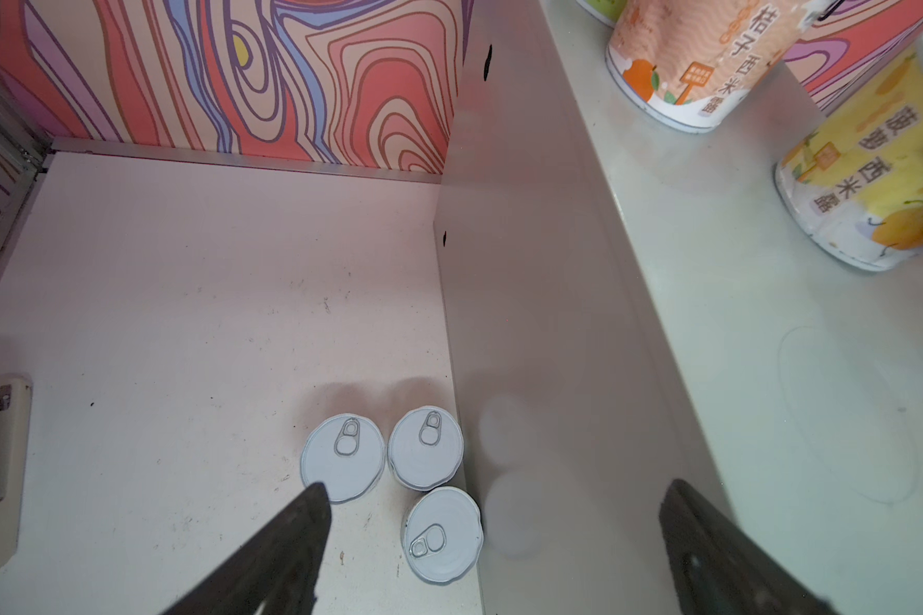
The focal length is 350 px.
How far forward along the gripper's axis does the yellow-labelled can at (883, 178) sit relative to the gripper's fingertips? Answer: 86 millimetres
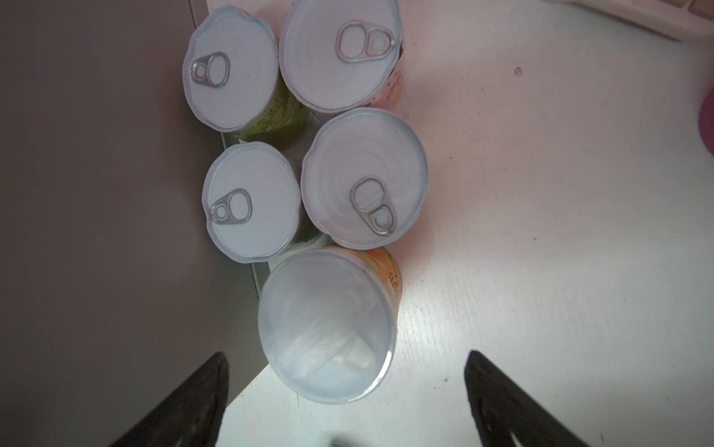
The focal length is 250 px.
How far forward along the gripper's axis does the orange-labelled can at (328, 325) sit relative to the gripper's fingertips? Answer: 28 millimetres
